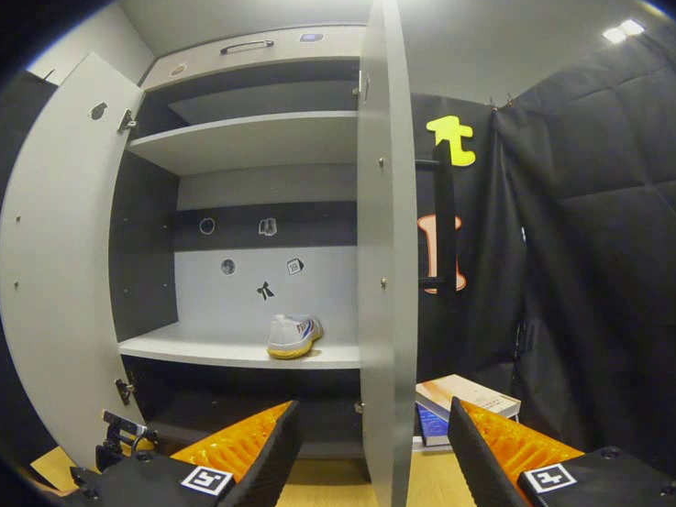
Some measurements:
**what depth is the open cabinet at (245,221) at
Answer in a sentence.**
The camera is separated from the open cabinet at (245,221) by 743 mm.

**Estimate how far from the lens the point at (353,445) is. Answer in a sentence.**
The camera sees the point at (353,445) at a depth of 412 mm.

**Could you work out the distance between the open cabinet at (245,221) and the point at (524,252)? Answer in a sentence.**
The vector from the open cabinet at (245,221) to the point at (524,252) has a length of 1028 mm.

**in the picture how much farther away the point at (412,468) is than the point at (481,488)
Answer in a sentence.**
Behind the point at (481,488), at a greater camera distance, sits the point at (412,468), by 429 mm.

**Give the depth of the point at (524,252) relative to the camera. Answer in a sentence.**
In camera coordinates, the point at (524,252) has a depth of 1013 mm.

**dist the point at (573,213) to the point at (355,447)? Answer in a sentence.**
Going straight from the point at (573,213) to the point at (355,447) covers 949 mm.

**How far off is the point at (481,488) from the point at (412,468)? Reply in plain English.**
Straight-line distance, the point at (412,468) to the point at (481,488): 643 mm.

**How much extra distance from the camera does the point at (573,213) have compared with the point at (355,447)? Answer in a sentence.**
Along the depth axis, the point at (573,213) lies beyond the point at (355,447) by 298 mm.

